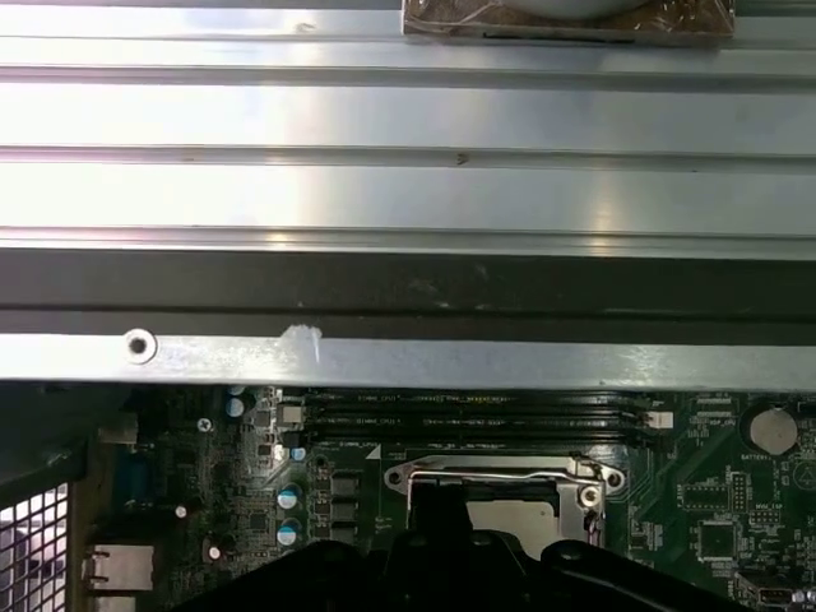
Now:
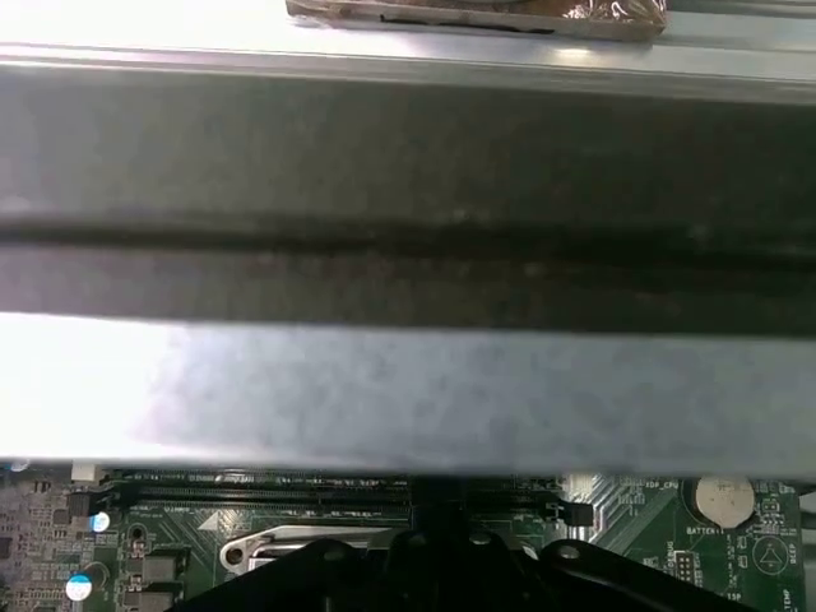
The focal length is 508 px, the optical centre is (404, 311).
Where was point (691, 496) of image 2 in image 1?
[746, 431]
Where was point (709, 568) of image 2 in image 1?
[758, 485]
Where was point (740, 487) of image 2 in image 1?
[786, 424]
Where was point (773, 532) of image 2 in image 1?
[810, 458]
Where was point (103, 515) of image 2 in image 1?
[301, 448]
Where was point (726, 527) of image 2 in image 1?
[773, 454]
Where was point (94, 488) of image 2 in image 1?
[300, 428]
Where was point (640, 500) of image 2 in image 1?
[705, 434]
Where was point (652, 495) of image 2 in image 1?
[714, 430]
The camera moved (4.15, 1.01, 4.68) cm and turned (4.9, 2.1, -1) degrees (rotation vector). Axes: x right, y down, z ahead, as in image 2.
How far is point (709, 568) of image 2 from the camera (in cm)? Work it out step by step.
In image 1: (758, 485)
Lens distortion: small
Without the rotation = (758, 485) rotated by (-4.9, -2.1, 1) degrees = (739, 536)
Parallax in y = 536 - 568 = -32 px
Pixels from centre = 536 - 311 = 225 px
Depth = (focal length × move down - pixels from centre × move ahead) / parallax = (508 × 1.01 - 225 × 4.68) / (-32) = (513.08 - 1053) / (-32) = -539.92 / (-32) = 16.9 cm
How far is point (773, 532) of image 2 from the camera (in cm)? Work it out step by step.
In image 1: (810, 458)
Lens distortion: small
Without the rotation = (810, 458) rotated by (-4.9, -2.1, 1) degrees = (789, 508)
Parallax in y = 508 - 532 = -24 px
Pixels from centre = 508 - 311 = 197 px
Depth = (focal length × move down - pixels from centre × move ahead) / parallax = (508 × 1.01 - 197 × 4.68) / (-24) = (513.08 - 921.96) / (-24) = -408.88 / (-24) = 17.0 cm
